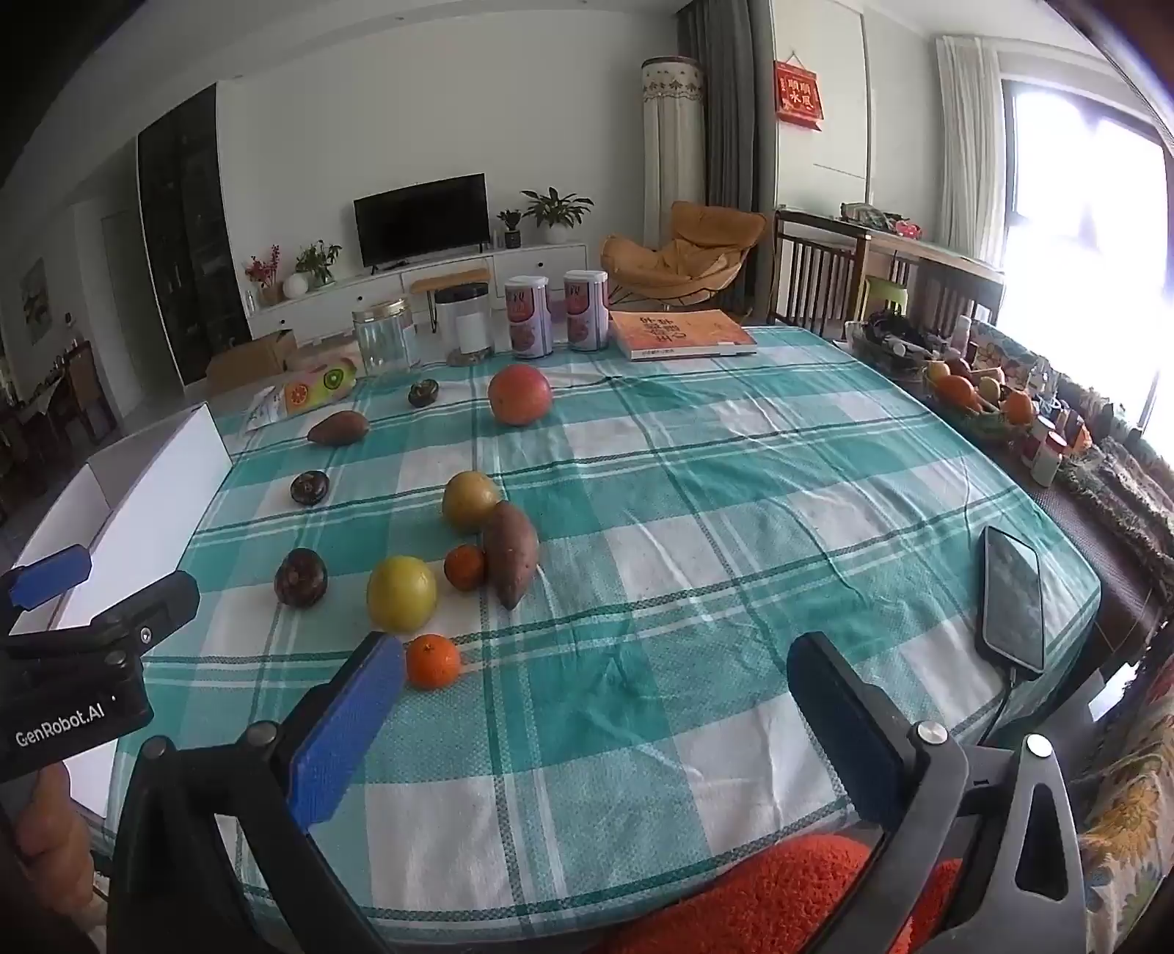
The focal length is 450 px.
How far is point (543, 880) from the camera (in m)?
0.163
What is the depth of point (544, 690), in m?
0.250
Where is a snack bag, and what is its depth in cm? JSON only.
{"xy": [323, 385], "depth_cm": 56.9}
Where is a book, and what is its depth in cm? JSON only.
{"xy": [646, 336], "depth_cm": 64.1}
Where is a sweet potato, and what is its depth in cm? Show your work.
Position in the image: (511, 541)
Opposite edges: (486, 555), (538, 555)
Apparent size = 538 - 486 = 52 px
Real size ≈ 3.6 cm
Depth = focal length * real size / apparent size = 450 * 3.6 / 52 = 31.2 cm
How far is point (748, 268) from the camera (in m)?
2.293
